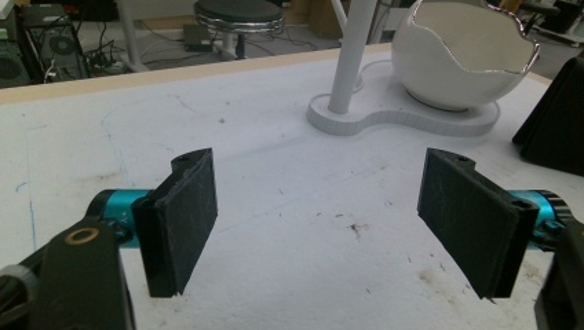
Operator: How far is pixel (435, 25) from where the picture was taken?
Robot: 33.9cm
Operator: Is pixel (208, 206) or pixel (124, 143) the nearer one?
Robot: Pixel (208, 206)
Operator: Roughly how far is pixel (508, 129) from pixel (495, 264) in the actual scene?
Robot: 34.1cm
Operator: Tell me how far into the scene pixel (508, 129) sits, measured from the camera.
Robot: 34.2cm
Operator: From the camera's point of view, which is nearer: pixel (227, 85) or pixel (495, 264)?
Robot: Pixel (495, 264)
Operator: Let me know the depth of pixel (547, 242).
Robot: 7.2cm
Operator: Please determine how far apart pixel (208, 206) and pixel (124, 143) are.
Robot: 17.7cm
